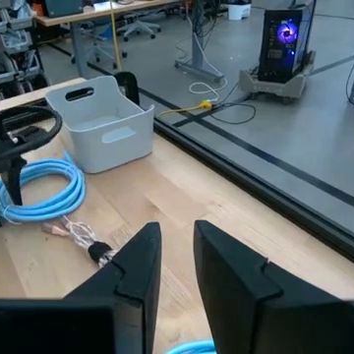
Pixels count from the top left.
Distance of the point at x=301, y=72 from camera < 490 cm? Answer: Yes.
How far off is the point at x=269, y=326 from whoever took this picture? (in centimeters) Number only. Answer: 5.7
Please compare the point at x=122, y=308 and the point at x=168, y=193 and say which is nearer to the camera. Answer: point at x=122, y=308
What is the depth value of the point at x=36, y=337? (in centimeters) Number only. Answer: 3.4
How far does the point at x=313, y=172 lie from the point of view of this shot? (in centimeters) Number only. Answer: 190.1
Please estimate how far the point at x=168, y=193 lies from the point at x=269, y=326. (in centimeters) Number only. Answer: 39.2
